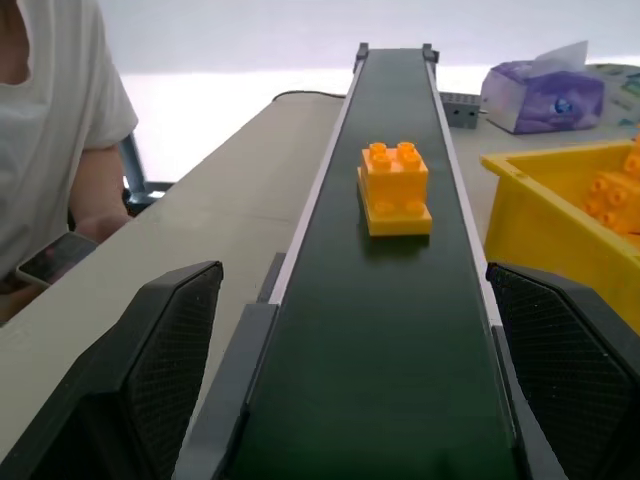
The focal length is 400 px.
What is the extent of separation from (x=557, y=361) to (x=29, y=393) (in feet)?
0.837

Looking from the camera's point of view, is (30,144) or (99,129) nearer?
(30,144)

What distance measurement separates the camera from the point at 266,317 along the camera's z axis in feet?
0.495

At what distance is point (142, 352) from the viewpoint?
0.062m

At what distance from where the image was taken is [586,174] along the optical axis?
0.280 metres

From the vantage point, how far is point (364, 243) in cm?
19.6

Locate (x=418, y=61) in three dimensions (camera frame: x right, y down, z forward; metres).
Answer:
(0.139, -0.251, 0.552)

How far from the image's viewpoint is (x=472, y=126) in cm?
52.5

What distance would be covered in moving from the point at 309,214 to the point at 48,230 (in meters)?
0.528

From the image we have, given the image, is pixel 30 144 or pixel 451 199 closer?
pixel 451 199

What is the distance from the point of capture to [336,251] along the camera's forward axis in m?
0.191

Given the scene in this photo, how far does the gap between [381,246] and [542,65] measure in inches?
17.97

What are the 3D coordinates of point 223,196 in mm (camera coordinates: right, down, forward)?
(-96, -45, 400)

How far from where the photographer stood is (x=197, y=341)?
0.281 feet

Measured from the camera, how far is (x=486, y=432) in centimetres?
11.3

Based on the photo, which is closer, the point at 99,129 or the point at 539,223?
the point at 539,223

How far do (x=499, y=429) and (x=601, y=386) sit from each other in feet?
0.199

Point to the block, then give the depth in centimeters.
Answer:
(397, 186), 20.3 centimeters
